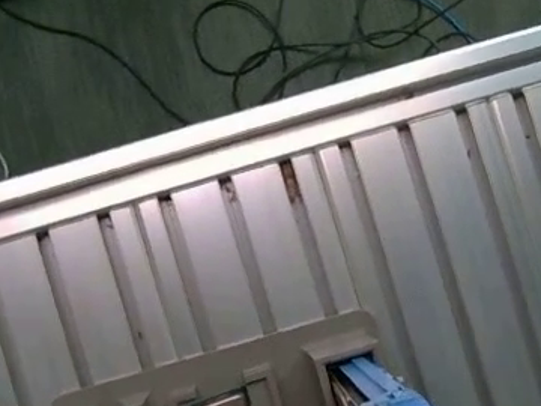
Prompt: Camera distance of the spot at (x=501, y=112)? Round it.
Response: around 40 cm

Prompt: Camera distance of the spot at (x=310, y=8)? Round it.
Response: around 127 cm

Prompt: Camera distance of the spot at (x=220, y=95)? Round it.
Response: around 124 cm

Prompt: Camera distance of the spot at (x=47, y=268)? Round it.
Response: around 37 cm

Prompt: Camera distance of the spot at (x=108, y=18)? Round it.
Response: around 124 cm

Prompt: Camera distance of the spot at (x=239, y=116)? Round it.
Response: around 38 cm

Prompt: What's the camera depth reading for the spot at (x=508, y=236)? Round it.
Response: around 39 cm

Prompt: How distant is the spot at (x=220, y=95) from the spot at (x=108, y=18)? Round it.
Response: around 28 cm

